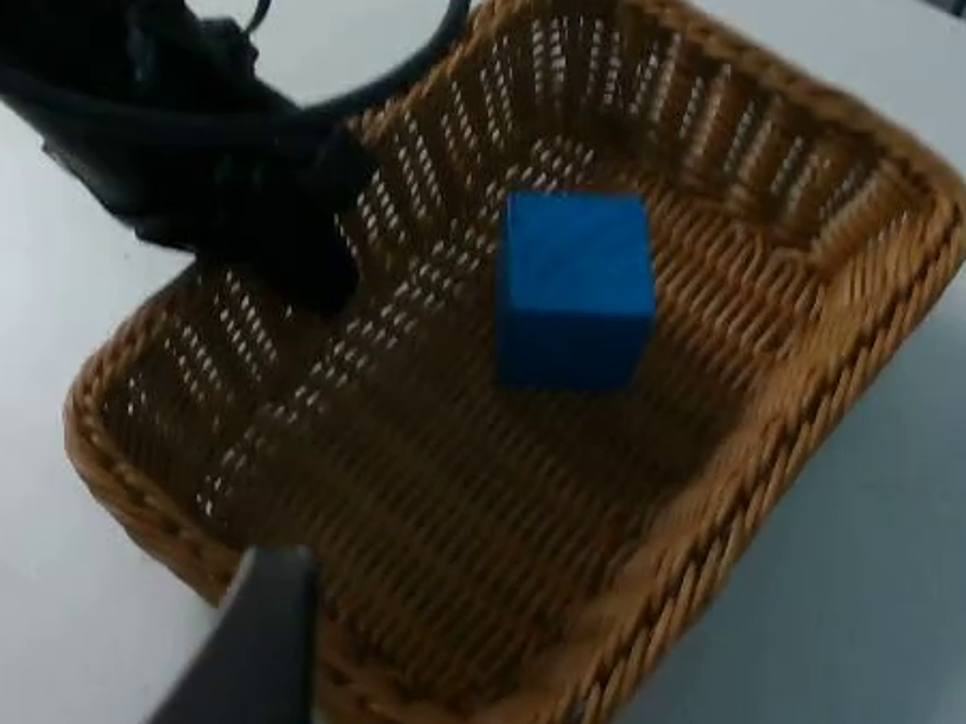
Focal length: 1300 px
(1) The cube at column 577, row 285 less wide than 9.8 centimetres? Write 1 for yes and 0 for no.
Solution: 1
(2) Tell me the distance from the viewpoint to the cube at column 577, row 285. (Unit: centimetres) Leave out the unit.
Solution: 47.7
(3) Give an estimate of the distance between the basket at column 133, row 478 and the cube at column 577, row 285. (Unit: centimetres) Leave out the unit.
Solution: 17.4
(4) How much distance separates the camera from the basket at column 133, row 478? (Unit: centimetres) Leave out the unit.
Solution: 42.8
